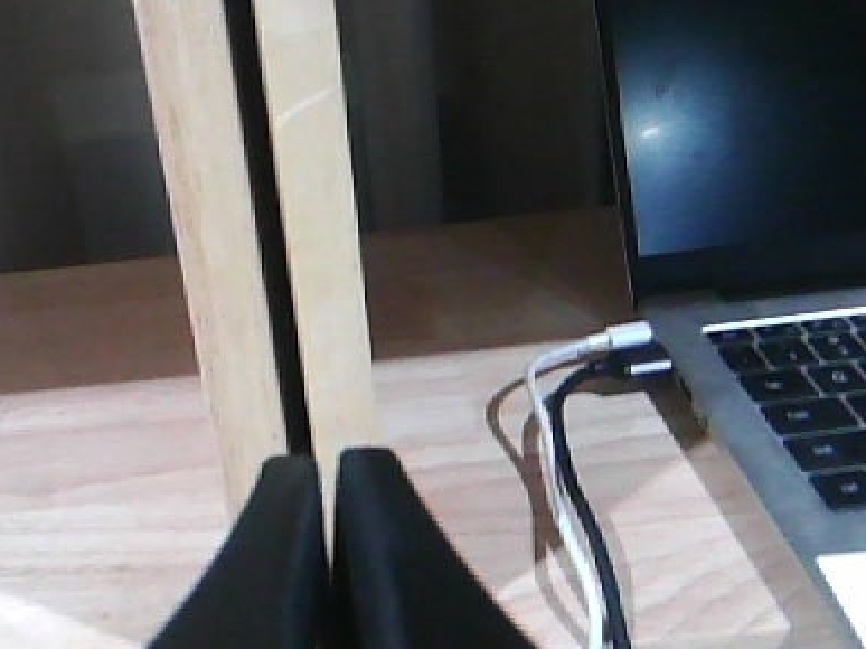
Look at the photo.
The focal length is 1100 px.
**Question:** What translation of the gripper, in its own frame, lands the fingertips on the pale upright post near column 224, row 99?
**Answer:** To get to the pale upright post near column 224, row 99: 21 millimetres to the left, 15 millimetres up and 134 millimetres forward.

